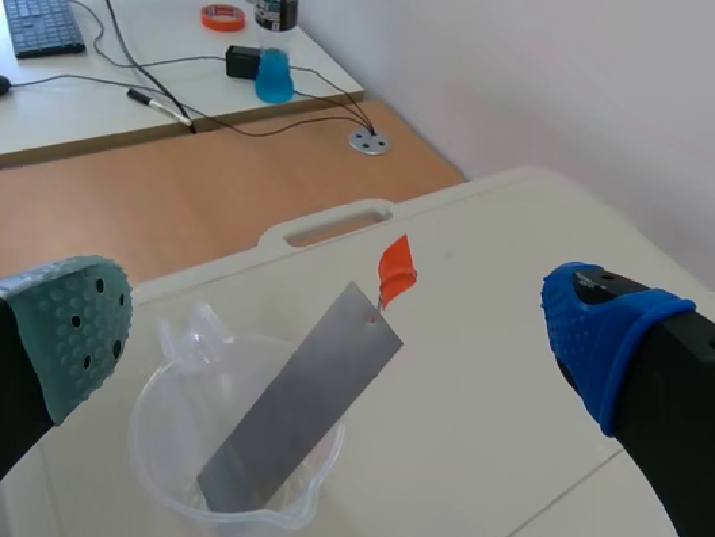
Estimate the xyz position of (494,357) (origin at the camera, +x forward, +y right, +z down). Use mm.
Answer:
(386, 101, 65)

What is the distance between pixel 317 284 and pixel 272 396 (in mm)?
148

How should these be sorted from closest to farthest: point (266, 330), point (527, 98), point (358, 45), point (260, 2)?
1. point (266, 330)
2. point (527, 98)
3. point (260, 2)
4. point (358, 45)

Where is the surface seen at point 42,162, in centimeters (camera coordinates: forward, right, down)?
(80.2, -46.5, -15.7)

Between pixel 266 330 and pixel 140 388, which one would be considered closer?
pixel 140 388

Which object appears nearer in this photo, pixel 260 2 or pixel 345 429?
pixel 345 429

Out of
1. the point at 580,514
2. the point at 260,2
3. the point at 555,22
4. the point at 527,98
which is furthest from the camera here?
the point at 260,2

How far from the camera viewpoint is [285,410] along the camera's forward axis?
10.45 inches

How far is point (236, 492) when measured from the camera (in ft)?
0.913

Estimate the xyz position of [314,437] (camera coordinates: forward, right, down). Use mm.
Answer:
(247, -20, 78)

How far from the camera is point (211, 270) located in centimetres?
40.3

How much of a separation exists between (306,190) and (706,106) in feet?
1.740

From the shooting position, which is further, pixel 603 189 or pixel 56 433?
pixel 603 189

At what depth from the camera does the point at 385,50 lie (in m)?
0.972

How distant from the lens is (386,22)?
94.5 centimetres

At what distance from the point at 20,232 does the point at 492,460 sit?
0.648m

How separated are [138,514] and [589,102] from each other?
0.650 m

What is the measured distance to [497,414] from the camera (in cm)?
35.3

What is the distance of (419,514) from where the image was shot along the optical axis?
30.4cm

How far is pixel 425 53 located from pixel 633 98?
15.12 inches

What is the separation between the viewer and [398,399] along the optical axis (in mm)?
355

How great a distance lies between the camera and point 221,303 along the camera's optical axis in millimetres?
386

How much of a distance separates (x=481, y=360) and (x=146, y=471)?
0.237 m
